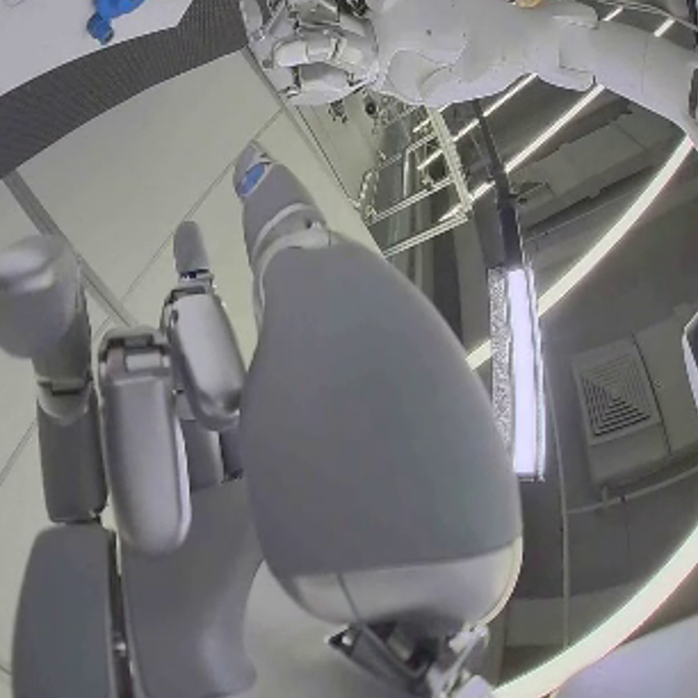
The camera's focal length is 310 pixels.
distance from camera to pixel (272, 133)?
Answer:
46.2 inches
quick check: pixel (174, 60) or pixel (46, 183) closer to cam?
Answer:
Pixel (174, 60)
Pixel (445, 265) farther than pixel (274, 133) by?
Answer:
82.7 inches
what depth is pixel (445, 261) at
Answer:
130.2 inches
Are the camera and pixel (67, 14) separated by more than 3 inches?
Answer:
Yes
